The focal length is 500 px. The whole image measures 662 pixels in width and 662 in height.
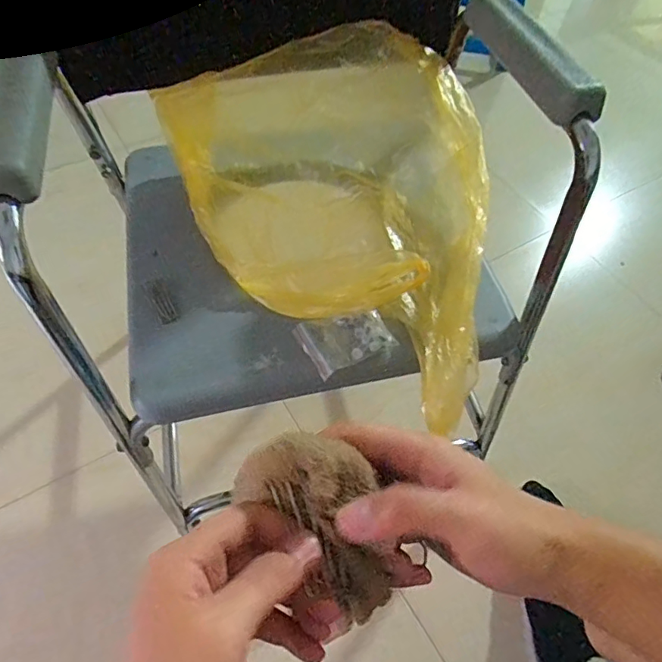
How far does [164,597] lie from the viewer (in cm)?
21.6

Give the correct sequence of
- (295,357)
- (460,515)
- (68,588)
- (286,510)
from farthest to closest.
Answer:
1. (68,588)
2. (295,357)
3. (286,510)
4. (460,515)

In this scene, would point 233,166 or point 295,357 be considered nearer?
point 295,357

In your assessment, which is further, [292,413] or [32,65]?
[292,413]

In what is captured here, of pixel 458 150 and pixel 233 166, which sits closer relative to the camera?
pixel 458 150

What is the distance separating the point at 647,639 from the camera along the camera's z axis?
250mm

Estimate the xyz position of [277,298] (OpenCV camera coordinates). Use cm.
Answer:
(-6.0, -3.7, 56.3)

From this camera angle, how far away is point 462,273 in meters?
0.523

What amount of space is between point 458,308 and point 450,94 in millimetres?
276

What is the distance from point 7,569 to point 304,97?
2.616 ft

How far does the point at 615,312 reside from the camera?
40.45 inches

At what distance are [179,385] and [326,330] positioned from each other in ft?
0.521

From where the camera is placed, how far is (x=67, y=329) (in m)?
0.432

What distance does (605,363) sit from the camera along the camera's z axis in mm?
971

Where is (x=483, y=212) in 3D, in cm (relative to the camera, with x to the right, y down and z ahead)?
(16.6, -12.9, 54.7)

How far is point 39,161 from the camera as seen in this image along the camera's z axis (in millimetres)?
392

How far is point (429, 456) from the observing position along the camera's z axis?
0.852ft

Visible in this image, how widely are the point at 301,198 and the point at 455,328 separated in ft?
0.951

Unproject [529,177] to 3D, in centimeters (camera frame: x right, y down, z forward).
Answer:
(47.2, -36.4, 119.4)

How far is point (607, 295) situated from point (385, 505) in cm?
98.3

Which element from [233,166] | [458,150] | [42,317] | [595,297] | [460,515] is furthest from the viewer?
[595,297]

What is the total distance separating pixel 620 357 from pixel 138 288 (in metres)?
0.880

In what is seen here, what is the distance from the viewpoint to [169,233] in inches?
24.40
